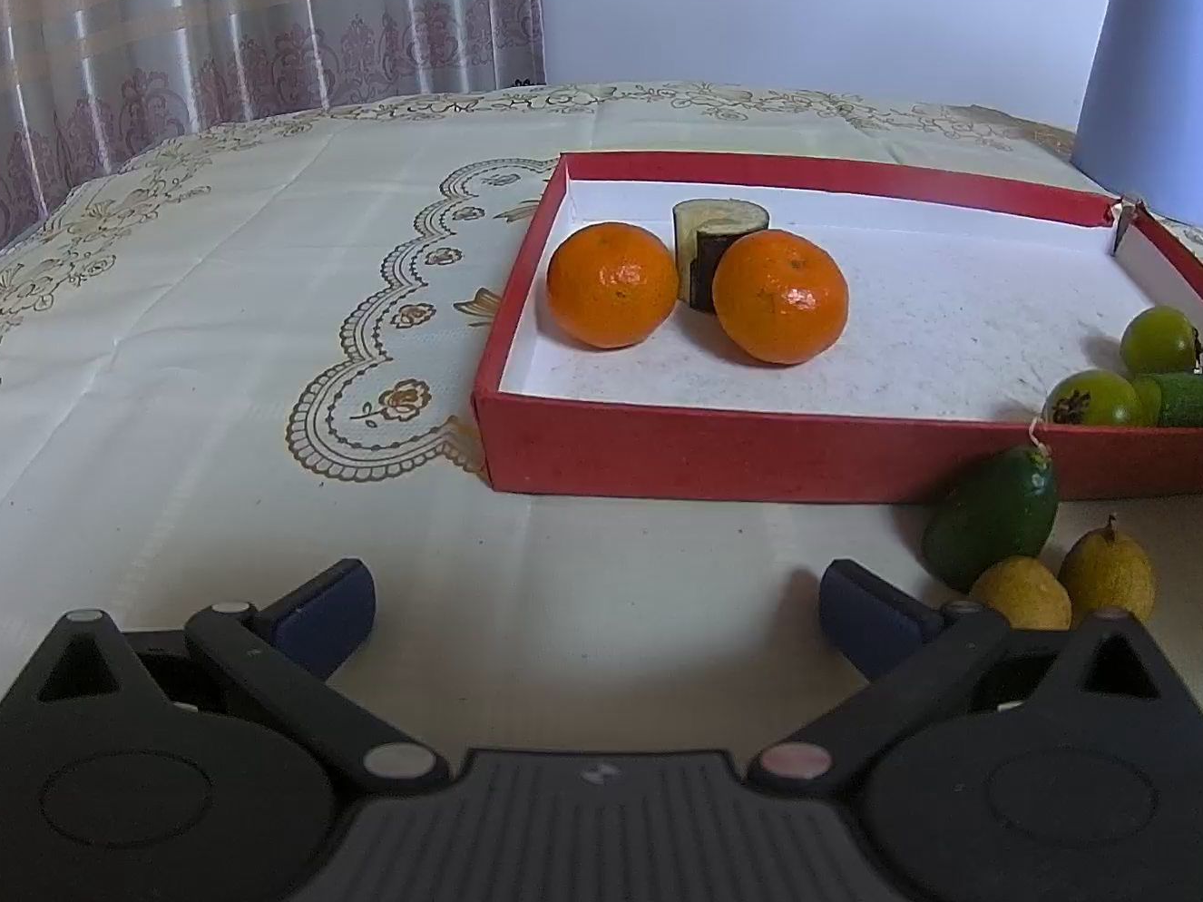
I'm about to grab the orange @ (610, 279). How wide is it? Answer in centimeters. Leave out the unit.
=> 4.4
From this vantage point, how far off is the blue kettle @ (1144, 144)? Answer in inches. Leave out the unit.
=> 14.9
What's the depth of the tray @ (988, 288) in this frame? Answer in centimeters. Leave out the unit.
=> 26.9
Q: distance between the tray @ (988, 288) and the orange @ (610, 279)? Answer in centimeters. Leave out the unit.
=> 18.2
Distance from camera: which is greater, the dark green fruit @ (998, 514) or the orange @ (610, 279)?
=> orange
